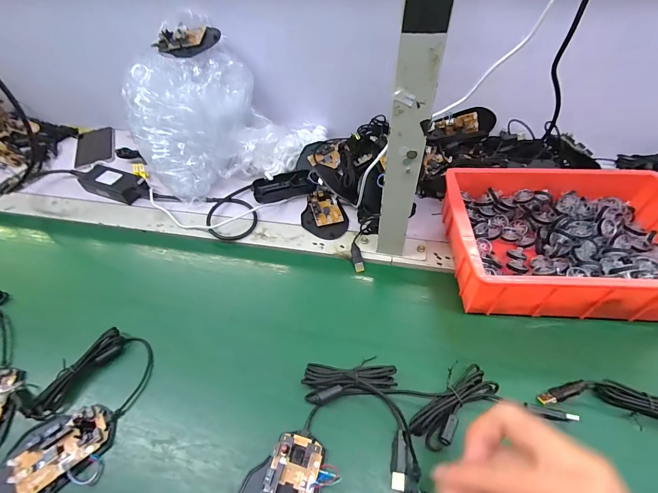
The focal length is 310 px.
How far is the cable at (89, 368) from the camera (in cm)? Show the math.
Edges: (39, 421), (144, 339)
Physical size ≈ 15.1 cm
Size in the image = √((144 − 39)² + (421 − 339)²) = 133 px
Distance = focal length × physical size / size in the image = 310 × 15.1 / 133 = 35.2 cm
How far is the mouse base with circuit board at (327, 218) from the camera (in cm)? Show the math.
Edges: (324, 190), (324, 240)
Physical size ≈ 8.1 cm
Size in the image = 240 − 190 = 50 px
Distance = focal length × physical size / size in the image = 310 × 8.1 / 50 = 50.2 cm
